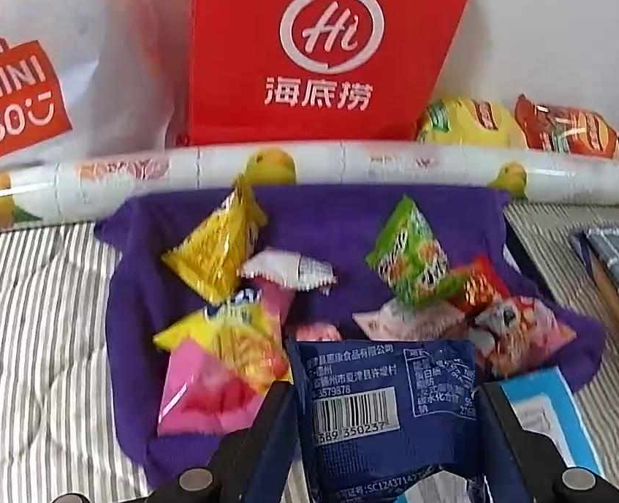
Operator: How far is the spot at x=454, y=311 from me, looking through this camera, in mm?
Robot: 326
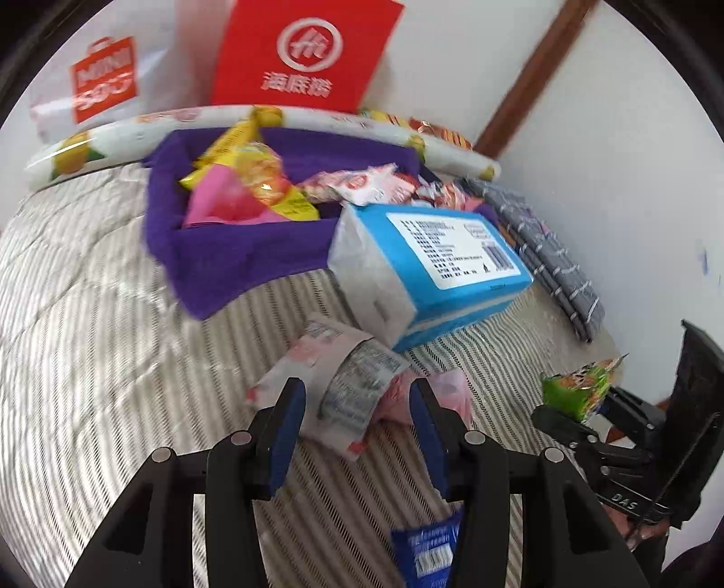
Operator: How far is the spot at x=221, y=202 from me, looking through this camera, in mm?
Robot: 154
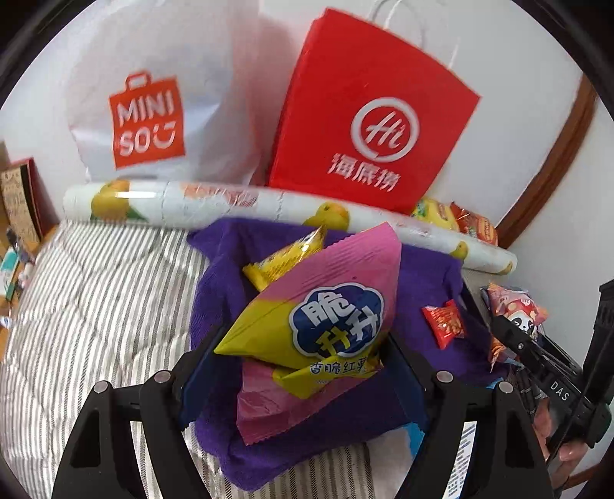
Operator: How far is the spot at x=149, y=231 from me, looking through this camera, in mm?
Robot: 224
